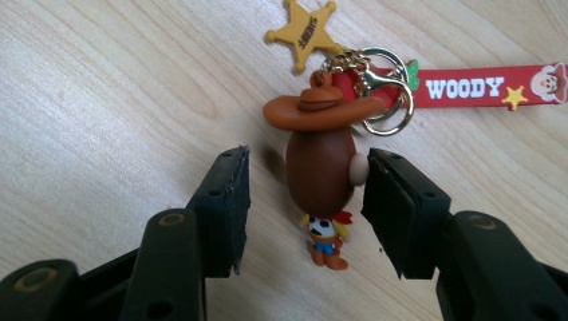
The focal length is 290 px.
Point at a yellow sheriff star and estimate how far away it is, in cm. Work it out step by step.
Pixel: (304, 34)
Edge pixels: (267, 39), (325, 32)
Size in the image = sqrt((325 - 267)^2 + (39 - 32)^2) = 58 px
Actual size ≈ 2.3 cm
Distance from the camera = focal length * actual size / size in the image = 290 * 2.3 / 58 = 11.5 cm
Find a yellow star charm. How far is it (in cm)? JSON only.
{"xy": [515, 96], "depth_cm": 12.3}
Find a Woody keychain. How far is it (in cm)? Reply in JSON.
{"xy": [334, 173], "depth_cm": 8.1}
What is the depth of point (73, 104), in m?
0.10
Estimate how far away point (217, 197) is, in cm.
6.9
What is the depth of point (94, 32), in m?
0.10
